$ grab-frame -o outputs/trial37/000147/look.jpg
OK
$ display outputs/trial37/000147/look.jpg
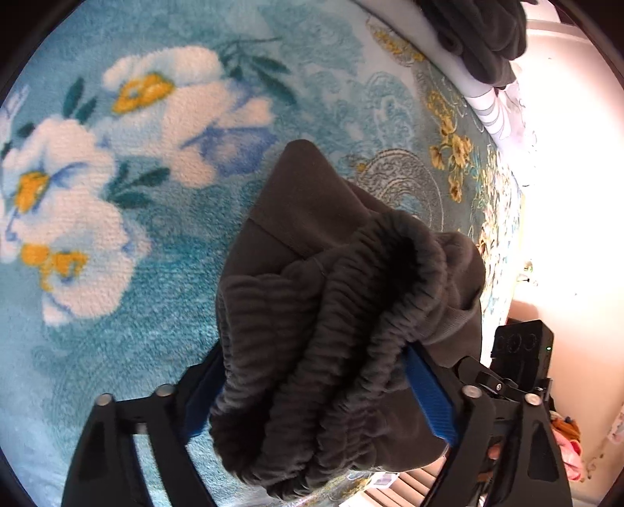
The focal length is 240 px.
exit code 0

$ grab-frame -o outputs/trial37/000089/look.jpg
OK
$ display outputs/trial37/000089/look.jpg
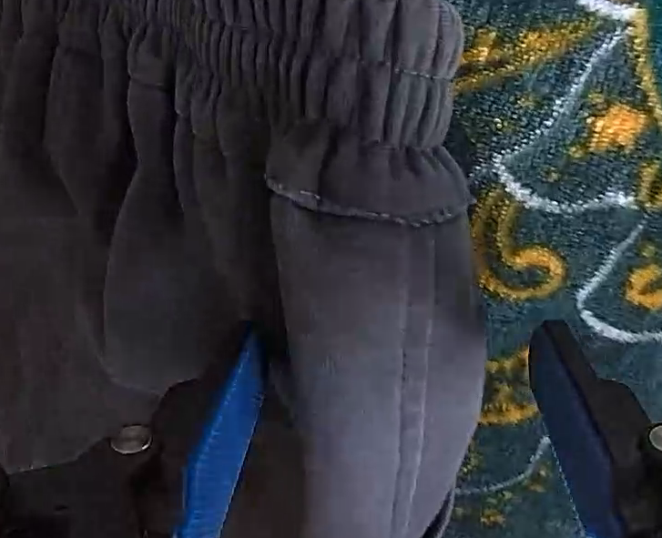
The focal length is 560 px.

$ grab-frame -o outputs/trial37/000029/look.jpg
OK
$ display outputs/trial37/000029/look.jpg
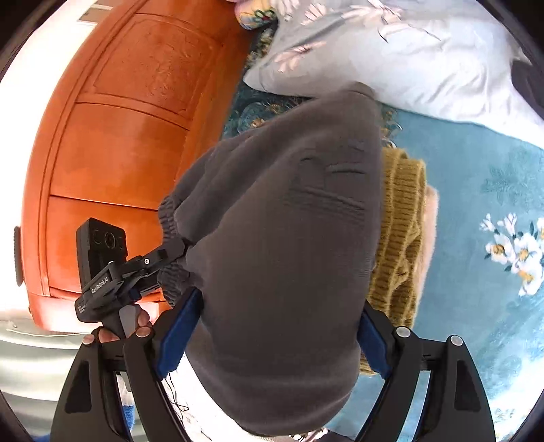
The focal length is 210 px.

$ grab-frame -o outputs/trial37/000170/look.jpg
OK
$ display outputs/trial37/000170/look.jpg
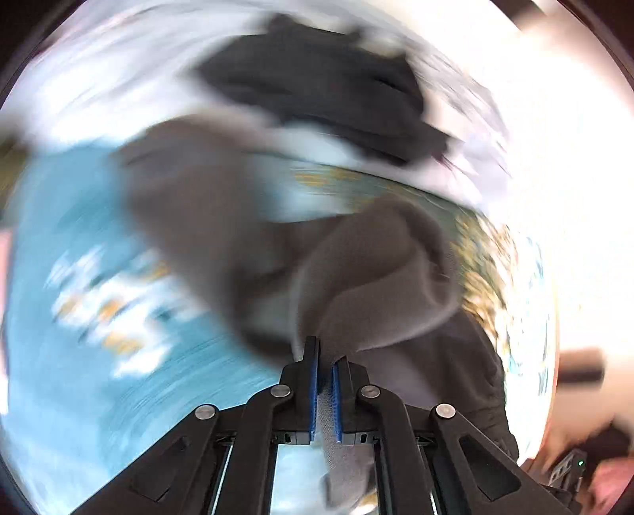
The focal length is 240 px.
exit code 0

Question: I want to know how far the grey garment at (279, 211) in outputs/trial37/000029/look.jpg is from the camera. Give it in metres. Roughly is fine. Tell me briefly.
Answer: Somewhere near 0.10 metres.

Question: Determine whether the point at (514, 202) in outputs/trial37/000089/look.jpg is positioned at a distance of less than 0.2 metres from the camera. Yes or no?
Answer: yes

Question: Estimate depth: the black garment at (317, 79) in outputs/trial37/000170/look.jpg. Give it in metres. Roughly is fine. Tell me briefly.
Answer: 0.18 metres or so.

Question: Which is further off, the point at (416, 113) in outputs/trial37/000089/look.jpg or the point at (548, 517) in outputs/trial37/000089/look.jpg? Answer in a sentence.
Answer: That would be the point at (548, 517) in outputs/trial37/000089/look.jpg.

